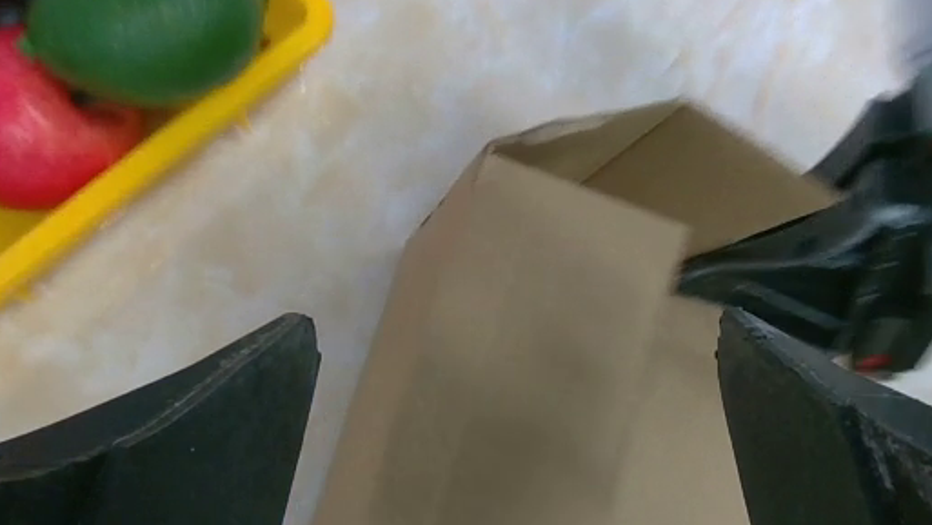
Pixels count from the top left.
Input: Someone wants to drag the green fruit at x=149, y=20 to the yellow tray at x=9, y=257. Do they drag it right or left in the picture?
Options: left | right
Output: left
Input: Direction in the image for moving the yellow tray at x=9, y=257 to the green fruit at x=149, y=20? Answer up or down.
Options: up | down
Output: up
